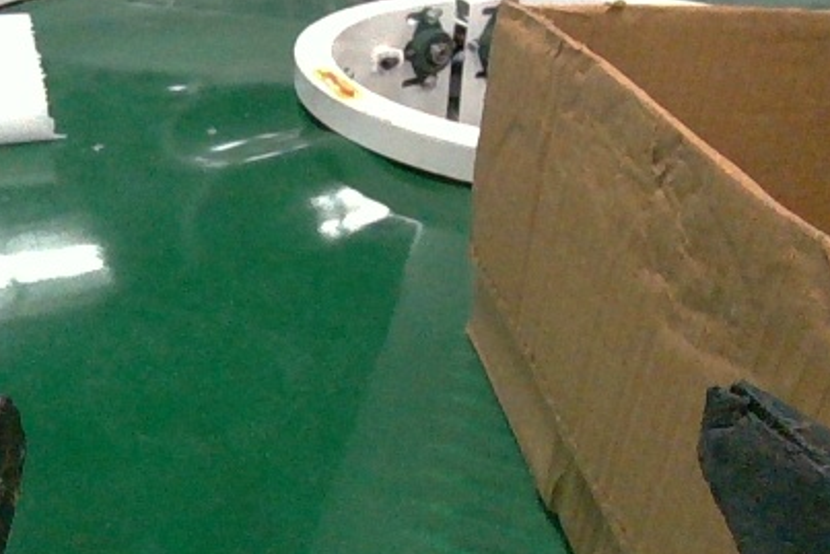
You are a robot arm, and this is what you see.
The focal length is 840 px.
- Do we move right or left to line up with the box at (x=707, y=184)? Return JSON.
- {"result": "right"}
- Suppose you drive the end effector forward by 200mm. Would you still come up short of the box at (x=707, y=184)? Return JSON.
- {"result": false}
